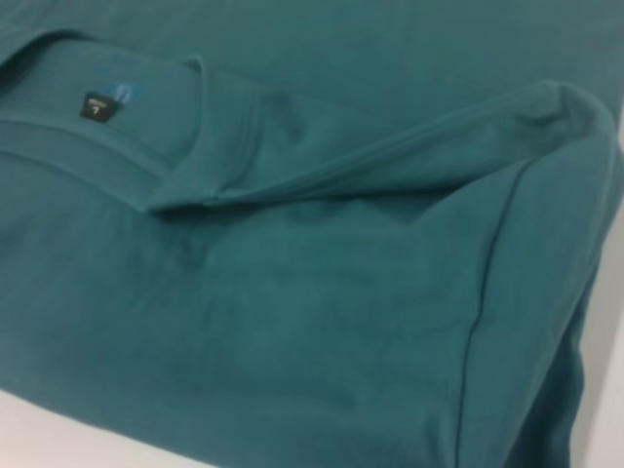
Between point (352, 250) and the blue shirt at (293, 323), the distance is 0.037 meters.
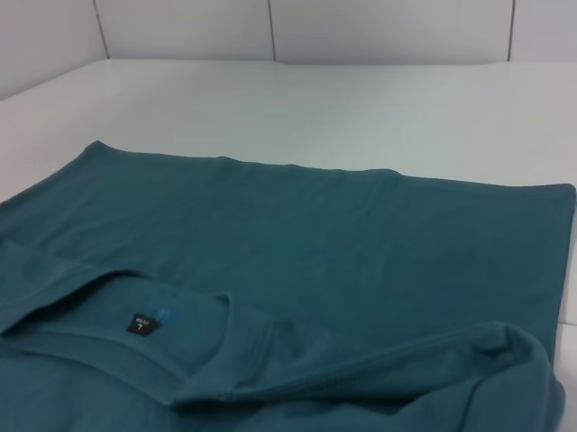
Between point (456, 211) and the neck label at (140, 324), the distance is 0.276 meters.
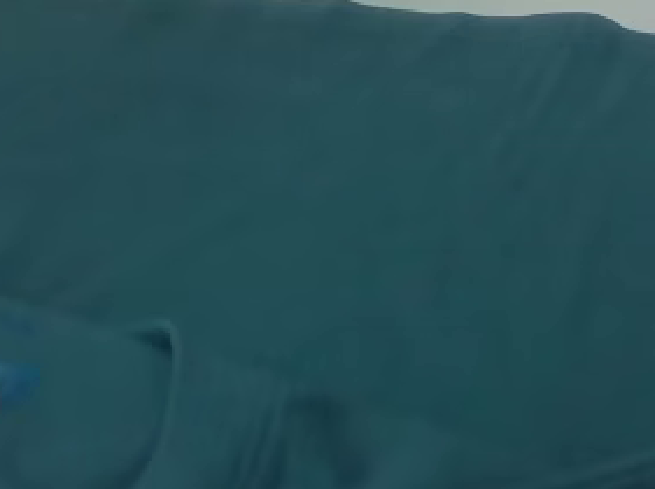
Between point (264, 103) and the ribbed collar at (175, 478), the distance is 0.228 meters.
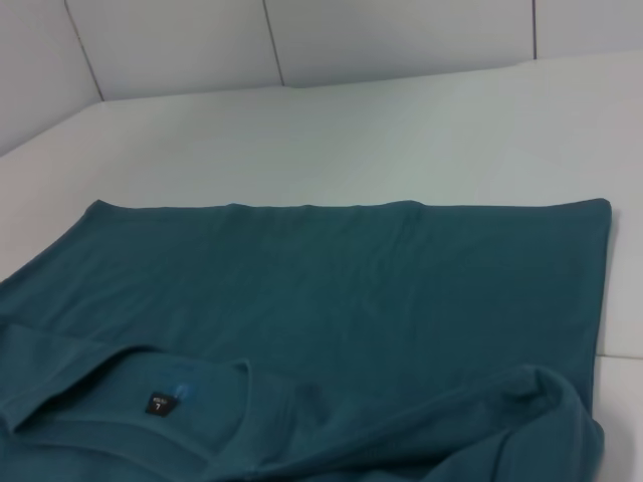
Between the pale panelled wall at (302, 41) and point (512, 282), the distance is 0.633 meters.
